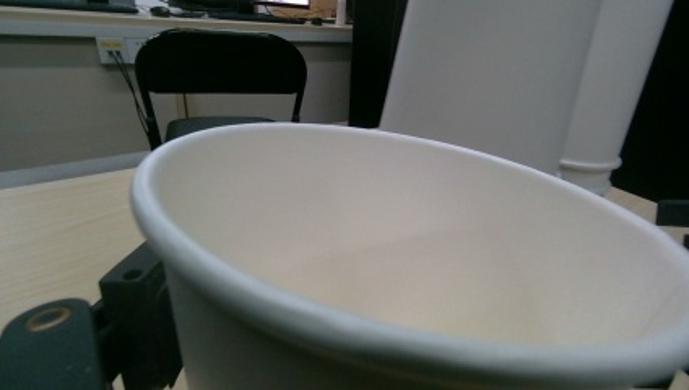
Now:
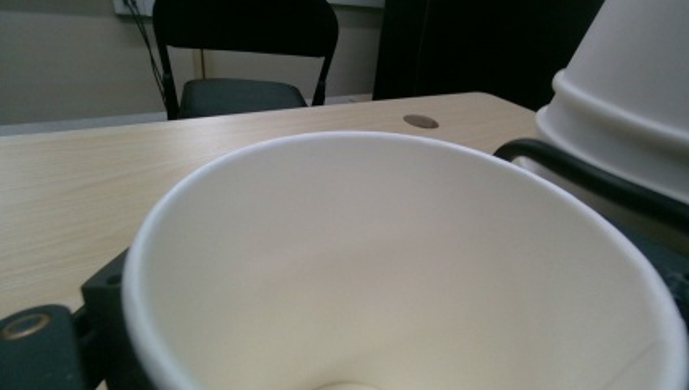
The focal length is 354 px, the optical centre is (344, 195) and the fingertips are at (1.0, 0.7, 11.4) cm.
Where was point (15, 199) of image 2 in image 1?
[18, 239]
